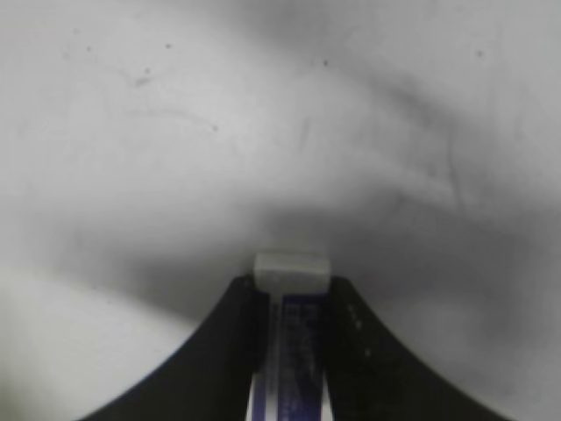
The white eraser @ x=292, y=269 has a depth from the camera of 11.1 cm.
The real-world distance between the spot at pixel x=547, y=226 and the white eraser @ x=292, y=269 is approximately 6.8 cm.
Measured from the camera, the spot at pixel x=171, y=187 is 11.9 cm away.
